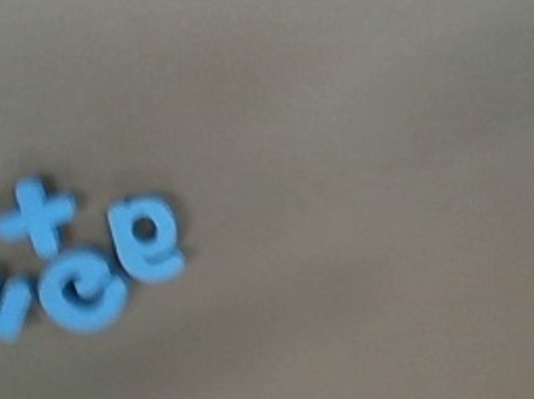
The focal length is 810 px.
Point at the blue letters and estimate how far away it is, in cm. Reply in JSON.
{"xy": [59, 262], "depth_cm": 30.2}
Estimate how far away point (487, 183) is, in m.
0.322
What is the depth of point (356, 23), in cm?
29.6
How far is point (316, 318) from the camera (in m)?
0.331
